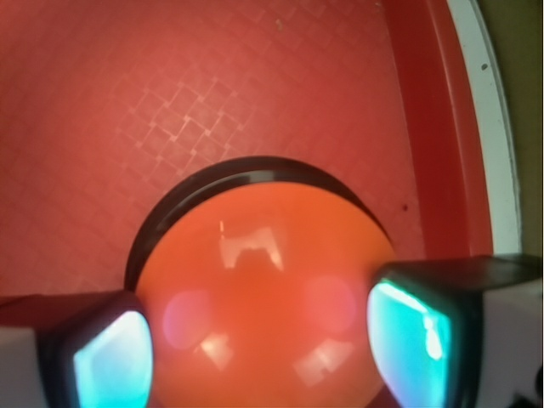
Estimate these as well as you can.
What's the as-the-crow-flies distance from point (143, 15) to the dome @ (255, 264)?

Around 8.8 cm.

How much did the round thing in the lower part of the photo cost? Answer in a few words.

Can't tell from the photo.

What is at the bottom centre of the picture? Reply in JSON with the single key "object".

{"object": "shiny orange dome-like object with a black rim"}

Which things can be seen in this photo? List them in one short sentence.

There is a shiny orange round object with a black rim, a red textured surface with a raised edge, and two gripper fingers with glowing tips.

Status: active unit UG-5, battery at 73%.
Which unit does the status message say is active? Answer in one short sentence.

The active unit is UG-5.

